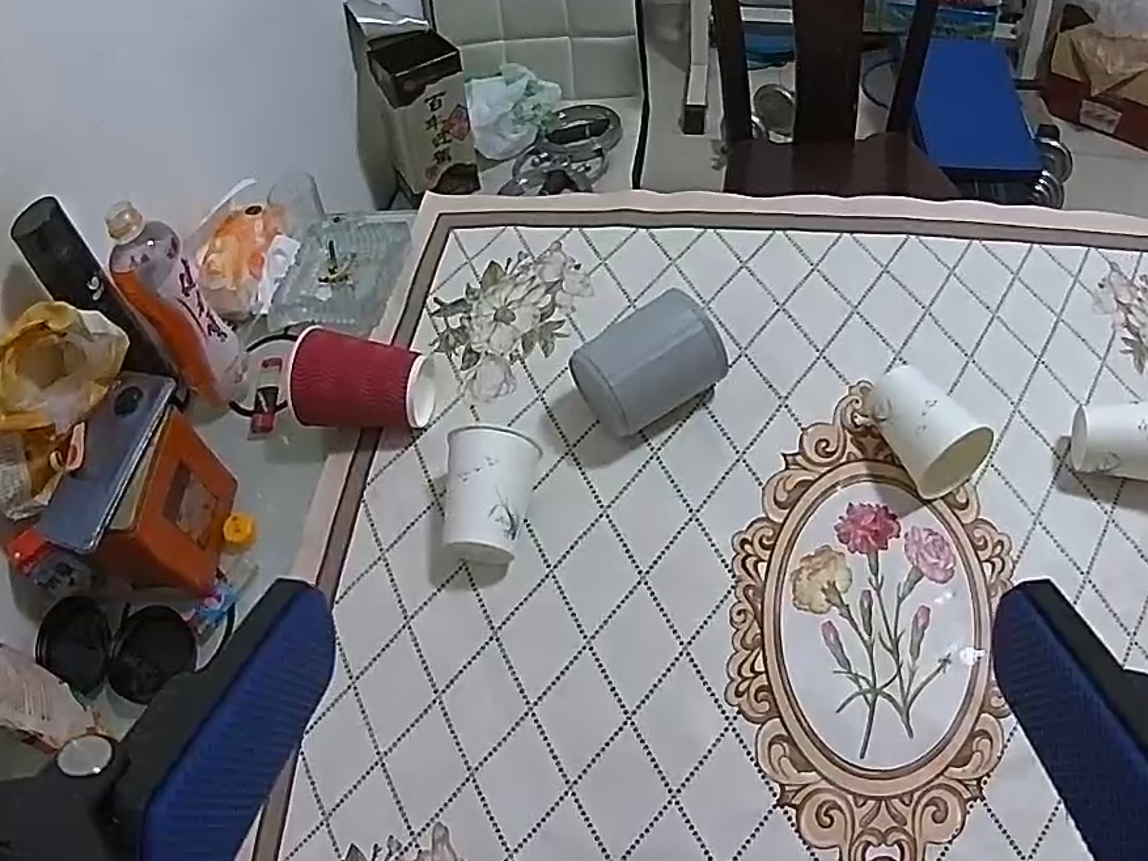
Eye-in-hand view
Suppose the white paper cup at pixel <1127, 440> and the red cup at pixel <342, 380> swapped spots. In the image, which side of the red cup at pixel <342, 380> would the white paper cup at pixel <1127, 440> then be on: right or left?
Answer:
left
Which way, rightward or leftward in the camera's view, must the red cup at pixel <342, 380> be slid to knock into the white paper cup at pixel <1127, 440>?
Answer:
rightward
